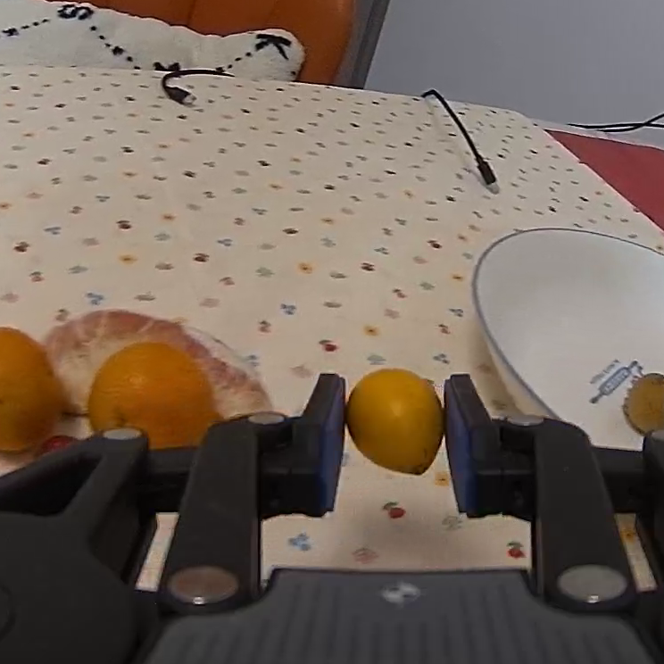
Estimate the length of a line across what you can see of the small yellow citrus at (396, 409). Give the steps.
Actual size ~ 2.3 cm
Opposite edges: (383, 466), (406, 371)
Size in the image = sqrt((406 - 383)**2 + (466 - 371)**2) = 98 px
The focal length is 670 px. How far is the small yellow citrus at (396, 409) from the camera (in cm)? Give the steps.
Distance from the camera = focal length * actual size / size in the image = 670 * 2.3 / 98 = 15.7 cm
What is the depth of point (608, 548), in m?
0.067
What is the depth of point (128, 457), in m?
0.088
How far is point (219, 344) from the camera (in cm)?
24.4
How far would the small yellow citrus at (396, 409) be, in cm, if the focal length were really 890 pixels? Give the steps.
Distance from the camera = focal length * actual size / size in the image = 890 * 2.3 / 98 = 20.9 cm
